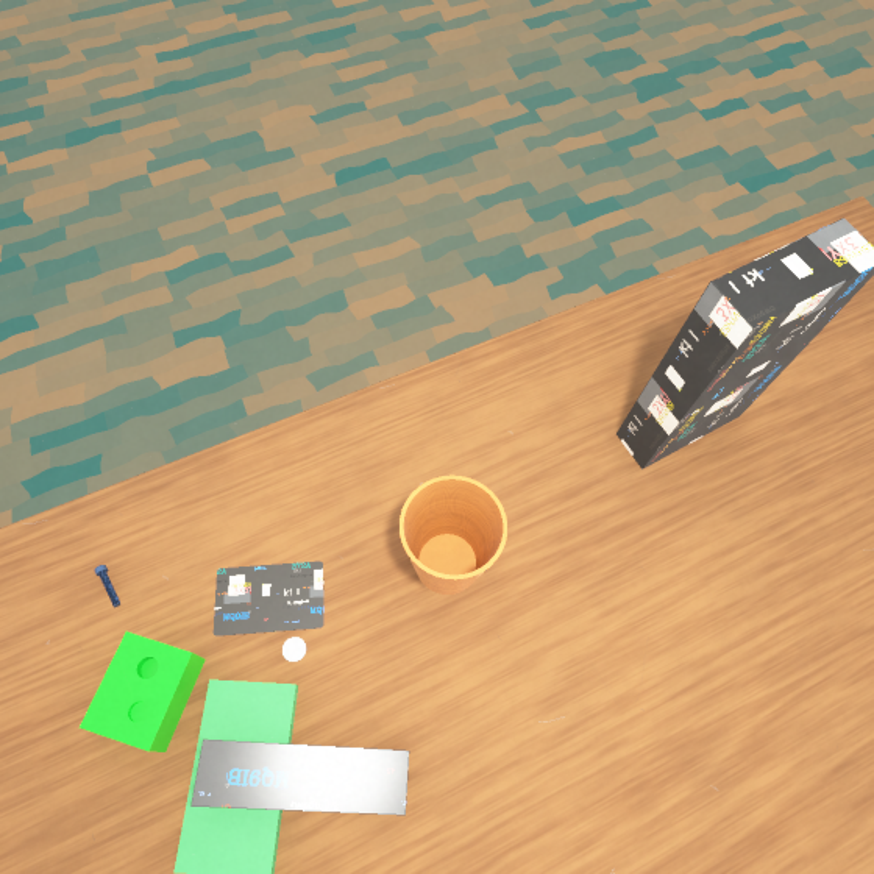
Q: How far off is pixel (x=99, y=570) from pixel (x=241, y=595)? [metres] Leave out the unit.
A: 0.11
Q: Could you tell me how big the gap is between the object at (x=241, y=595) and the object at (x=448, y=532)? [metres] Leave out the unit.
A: 0.07
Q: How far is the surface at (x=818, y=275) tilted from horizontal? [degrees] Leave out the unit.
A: 0
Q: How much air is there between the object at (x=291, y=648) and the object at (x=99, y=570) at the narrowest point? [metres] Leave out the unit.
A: 0.13
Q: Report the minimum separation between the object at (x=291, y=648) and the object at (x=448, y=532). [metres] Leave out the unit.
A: 0.10
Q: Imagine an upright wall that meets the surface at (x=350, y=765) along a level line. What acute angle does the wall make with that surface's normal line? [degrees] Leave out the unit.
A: 8
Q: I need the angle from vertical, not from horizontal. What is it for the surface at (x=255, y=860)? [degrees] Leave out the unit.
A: 90
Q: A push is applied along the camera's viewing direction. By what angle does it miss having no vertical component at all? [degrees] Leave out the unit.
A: 64
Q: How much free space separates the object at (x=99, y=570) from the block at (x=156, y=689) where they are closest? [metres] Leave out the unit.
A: 0.03
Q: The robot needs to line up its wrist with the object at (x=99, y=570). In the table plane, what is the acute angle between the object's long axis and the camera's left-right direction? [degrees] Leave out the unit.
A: 56
